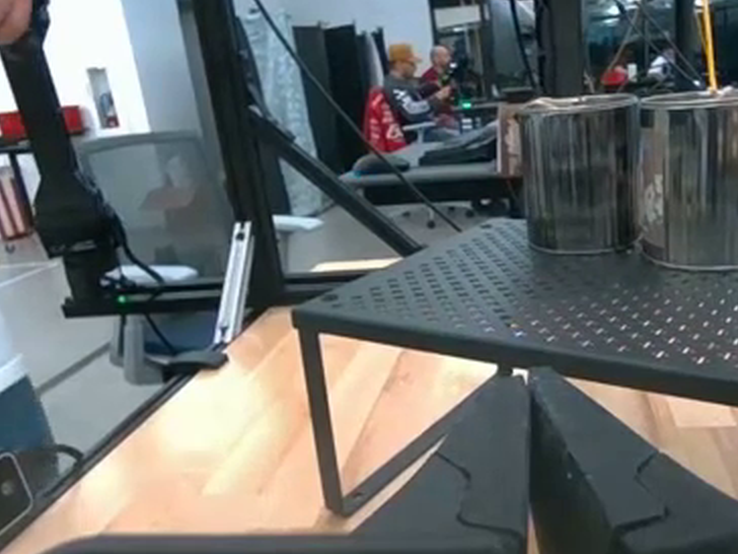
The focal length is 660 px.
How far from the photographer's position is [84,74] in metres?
4.603

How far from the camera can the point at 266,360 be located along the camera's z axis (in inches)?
26.64

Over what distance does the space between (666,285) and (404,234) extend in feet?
1.511

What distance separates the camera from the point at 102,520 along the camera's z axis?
45.4 cm

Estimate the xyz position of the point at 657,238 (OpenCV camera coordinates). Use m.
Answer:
(0.163, -0.022, 0.354)

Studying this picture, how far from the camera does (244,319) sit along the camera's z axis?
814 millimetres

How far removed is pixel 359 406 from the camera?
1.803 ft

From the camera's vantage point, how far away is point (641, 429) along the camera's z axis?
1.453ft

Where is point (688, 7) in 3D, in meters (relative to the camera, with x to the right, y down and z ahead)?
(0.719, -0.610, 1.398)

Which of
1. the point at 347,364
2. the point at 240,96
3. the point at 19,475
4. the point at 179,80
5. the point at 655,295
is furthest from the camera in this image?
the point at 179,80

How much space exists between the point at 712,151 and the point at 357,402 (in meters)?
0.345

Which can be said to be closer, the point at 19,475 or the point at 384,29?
the point at 19,475

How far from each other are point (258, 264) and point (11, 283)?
14.699ft

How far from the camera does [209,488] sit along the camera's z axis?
471mm

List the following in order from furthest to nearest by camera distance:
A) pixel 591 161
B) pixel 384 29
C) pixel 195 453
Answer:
1. pixel 384 29
2. pixel 195 453
3. pixel 591 161

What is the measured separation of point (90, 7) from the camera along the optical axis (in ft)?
14.855

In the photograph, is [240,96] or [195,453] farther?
[240,96]

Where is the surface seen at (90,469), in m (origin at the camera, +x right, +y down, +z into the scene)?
(-0.205, 0.144, 0.523)

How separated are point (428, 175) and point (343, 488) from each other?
93.1cm

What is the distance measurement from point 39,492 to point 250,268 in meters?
0.377

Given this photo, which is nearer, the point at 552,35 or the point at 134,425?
the point at 134,425

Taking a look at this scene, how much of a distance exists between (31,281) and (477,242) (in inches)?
190.59

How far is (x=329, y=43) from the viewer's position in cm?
474.1
